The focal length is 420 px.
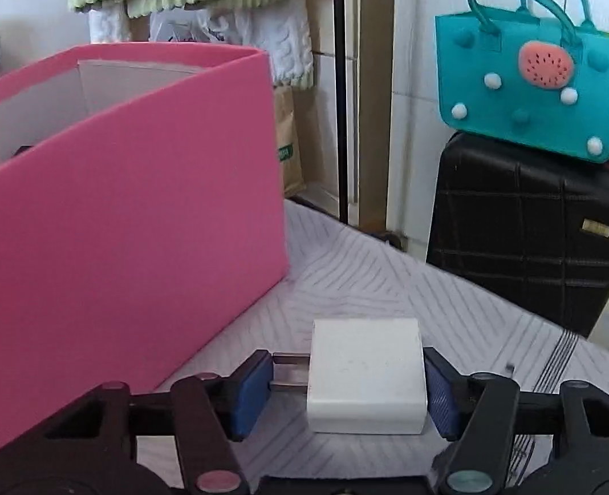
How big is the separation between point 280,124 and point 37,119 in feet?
2.949

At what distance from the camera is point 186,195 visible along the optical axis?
0.145 meters

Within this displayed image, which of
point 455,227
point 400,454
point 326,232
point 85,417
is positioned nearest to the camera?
point 85,417

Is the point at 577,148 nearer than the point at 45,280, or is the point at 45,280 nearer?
the point at 45,280

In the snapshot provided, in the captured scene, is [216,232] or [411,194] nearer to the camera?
[216,232]

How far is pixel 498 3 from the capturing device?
0.644 metres

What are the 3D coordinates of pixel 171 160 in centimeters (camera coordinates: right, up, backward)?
(-4.4, 2.9, -13.3)

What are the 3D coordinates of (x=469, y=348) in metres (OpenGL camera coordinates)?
(0.072, -0.044, -0.173)

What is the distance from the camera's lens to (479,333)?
178 millimetres

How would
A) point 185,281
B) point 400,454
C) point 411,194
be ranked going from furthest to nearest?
1. point 411,194
2. point 185,281
3. point 400,454

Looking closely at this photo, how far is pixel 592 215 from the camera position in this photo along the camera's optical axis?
0.543 metres

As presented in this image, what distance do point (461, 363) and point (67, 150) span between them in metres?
0.166

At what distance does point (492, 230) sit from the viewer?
0.665 m

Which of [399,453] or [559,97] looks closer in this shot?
[399,453]

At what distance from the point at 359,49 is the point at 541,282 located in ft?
2.479

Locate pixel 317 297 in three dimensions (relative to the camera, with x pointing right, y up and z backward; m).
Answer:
(0.006, -0.024, -0.203)

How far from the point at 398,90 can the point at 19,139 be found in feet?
2.710

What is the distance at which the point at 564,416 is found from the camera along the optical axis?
0.226 ft

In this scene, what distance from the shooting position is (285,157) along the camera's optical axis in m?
1.152

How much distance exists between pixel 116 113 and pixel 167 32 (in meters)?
1.377

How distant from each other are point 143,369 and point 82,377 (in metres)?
0.029

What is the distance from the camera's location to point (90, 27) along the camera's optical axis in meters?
0.789

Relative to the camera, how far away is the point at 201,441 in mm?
68
